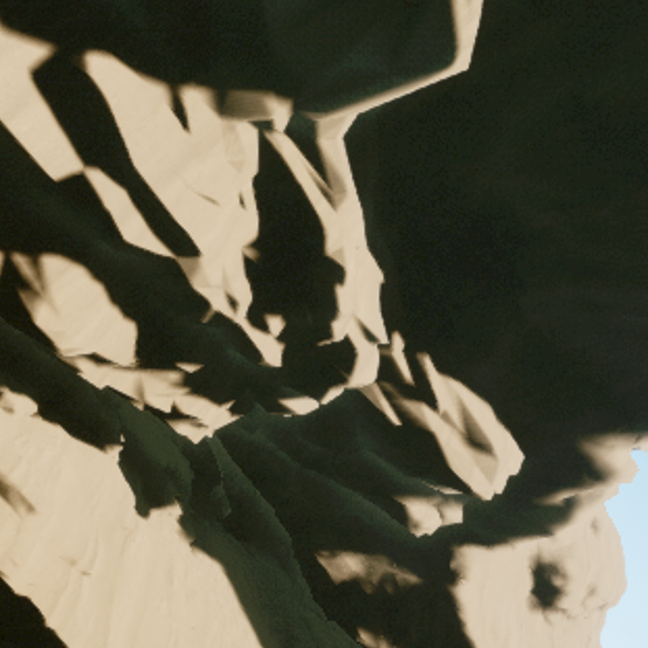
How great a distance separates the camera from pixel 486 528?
28345 millimetres

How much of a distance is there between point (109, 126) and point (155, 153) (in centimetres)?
71

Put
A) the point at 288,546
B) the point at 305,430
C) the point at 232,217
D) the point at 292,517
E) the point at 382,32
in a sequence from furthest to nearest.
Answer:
the point at 288,546, the point at 292,517, the point at 305,430, the point at 232,217, the point at 382,32

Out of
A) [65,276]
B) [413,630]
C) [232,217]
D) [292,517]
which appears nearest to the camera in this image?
[65,276]

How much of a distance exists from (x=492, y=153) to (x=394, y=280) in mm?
4882

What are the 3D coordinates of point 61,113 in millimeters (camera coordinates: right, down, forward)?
(-3418, -2746, 8693)

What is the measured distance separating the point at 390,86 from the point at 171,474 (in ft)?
52.8

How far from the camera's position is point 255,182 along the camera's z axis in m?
12.7

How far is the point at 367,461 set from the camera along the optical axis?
23451 mm

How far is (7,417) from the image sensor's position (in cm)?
1343

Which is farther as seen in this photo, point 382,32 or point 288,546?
point 288,546

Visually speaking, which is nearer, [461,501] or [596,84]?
[596,84]

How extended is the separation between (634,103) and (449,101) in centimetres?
509

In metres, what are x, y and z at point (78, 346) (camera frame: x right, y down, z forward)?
(-4.14, 0.38, 11.29)

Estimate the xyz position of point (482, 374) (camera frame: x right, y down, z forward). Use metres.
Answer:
(5.47, 1.71, 22.96)

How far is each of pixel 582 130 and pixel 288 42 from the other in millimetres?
11979

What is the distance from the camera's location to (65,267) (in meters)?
10.8

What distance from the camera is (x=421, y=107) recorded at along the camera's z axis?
56.3ft

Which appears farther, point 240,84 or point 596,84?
point 596,84

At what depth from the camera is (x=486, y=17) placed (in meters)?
15.2

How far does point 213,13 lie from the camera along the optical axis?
883 cm

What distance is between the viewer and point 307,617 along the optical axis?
29.4 metres

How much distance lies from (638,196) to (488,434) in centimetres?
820
